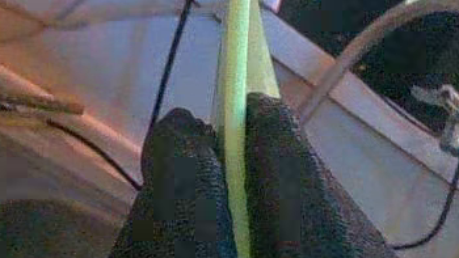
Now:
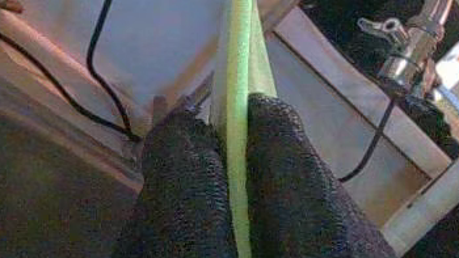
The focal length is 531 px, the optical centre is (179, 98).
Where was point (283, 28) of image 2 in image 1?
[339, 93]
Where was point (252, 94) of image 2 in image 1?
on the gripper
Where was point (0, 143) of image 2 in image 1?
[72, 235]
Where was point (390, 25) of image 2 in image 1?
[444, 93]
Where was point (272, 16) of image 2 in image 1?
[326, 83]
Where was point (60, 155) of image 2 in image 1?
hidden
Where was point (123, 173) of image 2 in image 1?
hidden
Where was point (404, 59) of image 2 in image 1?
out of view
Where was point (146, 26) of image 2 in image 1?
[201, 106]
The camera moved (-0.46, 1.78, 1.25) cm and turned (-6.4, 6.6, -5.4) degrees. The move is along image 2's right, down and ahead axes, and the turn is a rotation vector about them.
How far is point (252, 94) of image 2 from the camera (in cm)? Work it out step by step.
In image 1: it moves with the camera, so can't triangulate
Depth by eye ≈ 9.1 cm
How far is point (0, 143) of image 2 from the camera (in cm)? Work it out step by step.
In image 1: (72, 235)
Lens distortion: small
Corrected for the turn = (72, 235) rotated by (6.4, -6.6, 5.4) degrees = (0, 163)
Disparity in y = 163 - 143 = 20 px
Pixels from centre = 163 - 98 = 65 px
Depth = (focal length · move down - pixels from centre · move ahead) / disparity = (531 · 1.78 - 65 · 1.25) / 20 = (945.18 - 81.25) / 20 = 863.93 / 20 = 43.2 cm
